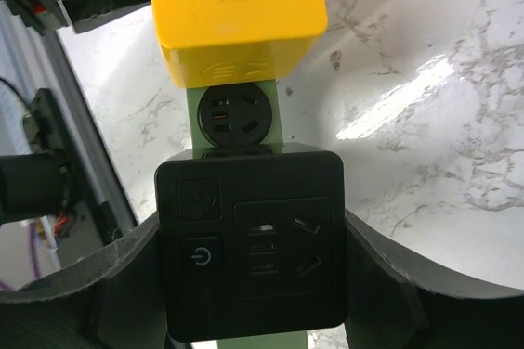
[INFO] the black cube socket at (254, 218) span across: 5.7 centimetres
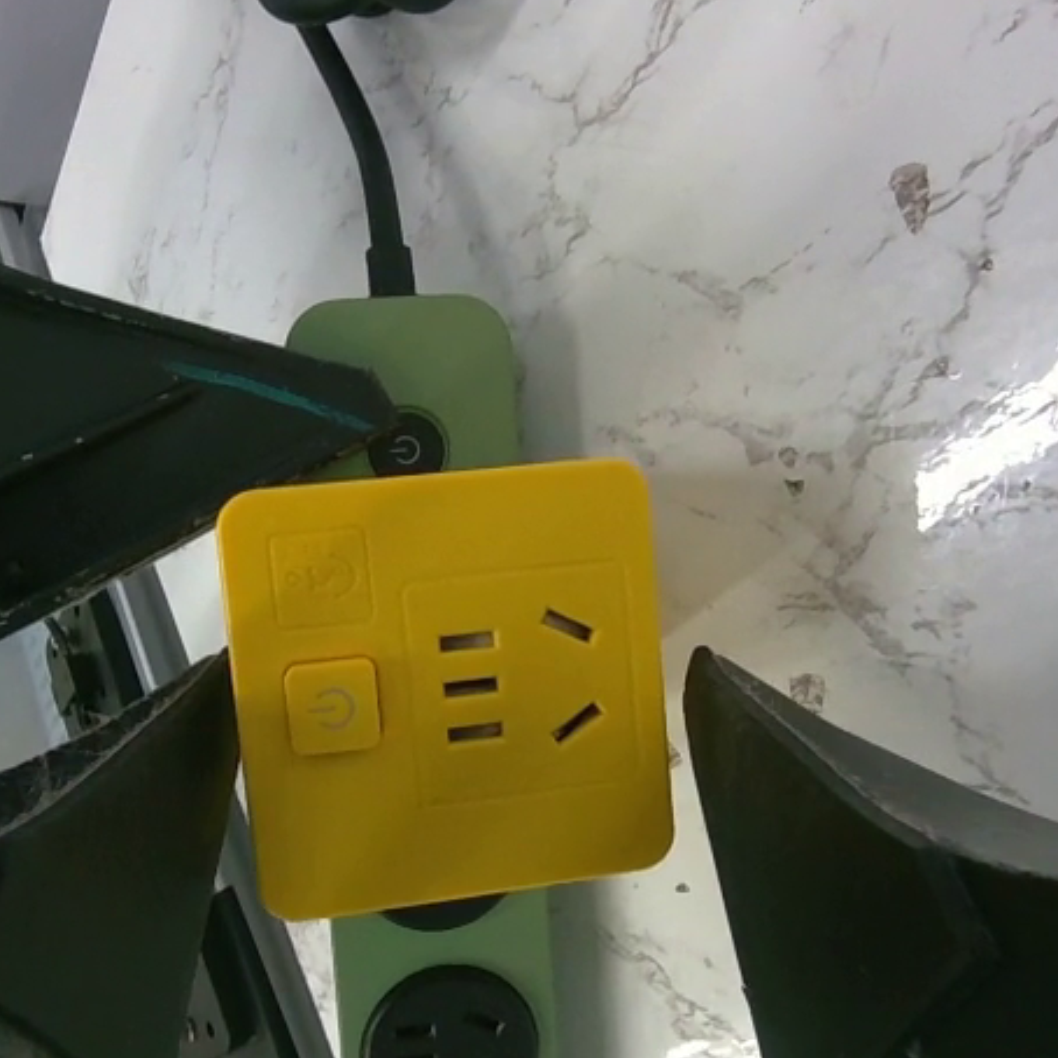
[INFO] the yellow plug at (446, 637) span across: 5.7 centimetres
